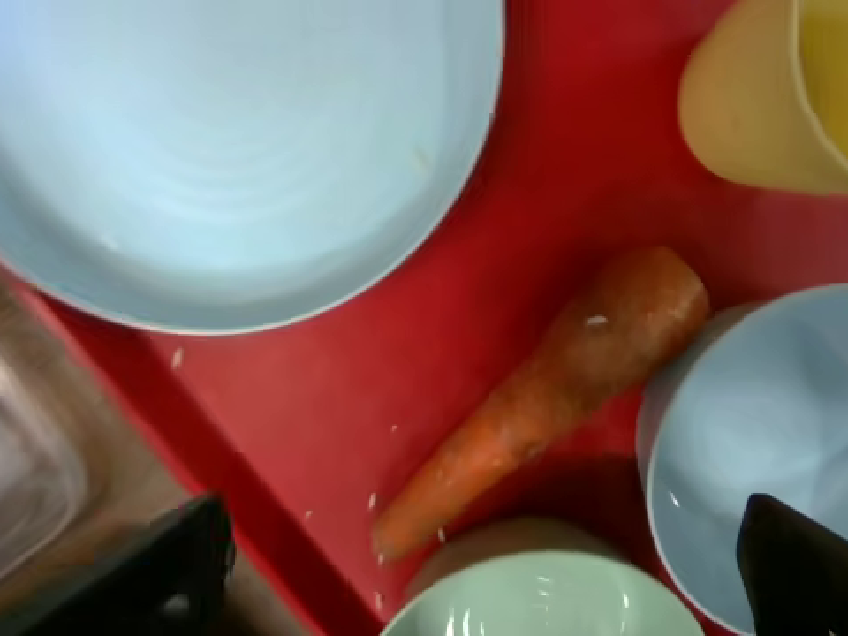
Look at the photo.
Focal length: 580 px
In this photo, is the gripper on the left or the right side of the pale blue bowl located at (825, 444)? Left.
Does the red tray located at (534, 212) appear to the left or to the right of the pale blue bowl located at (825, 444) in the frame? Left.
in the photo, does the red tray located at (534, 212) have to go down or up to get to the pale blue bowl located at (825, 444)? Down.
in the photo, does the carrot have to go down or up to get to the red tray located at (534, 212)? Up.
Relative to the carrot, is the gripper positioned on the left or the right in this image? Left.
